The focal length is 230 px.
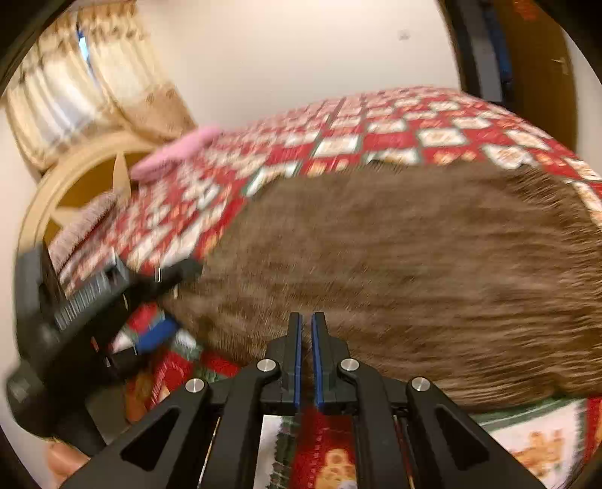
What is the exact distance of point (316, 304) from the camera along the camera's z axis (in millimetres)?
153

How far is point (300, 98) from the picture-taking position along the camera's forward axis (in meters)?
1.679

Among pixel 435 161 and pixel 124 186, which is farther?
pixel 124 186

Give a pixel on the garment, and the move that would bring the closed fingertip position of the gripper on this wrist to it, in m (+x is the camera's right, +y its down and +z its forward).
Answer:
(414, 263), offset (0.074, -0.033, 0.017)

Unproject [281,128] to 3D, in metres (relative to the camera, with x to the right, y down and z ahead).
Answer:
(-0.078, -0.464, 0.728)

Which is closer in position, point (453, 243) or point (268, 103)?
point (453, 243)

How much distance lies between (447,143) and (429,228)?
0.228 metres

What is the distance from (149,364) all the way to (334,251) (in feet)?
0.628

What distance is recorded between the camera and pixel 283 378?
73 millimetres

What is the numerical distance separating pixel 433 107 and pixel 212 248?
24.66 inches

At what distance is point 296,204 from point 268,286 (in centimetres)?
10.6

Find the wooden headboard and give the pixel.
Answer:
(75,180)

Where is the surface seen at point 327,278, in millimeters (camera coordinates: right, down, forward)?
(17, 14, 164)

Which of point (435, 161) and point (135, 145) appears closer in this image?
point (435, 161)

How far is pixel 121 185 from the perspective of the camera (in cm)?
112.8

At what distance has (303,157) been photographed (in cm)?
37.9

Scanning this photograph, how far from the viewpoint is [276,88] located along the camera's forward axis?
5.280 feet

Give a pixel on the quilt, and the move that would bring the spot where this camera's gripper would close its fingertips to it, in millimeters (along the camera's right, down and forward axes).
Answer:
(395, 131), offset (169, -272, 230)

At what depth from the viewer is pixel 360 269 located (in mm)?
160

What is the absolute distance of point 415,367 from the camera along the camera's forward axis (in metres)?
0.102
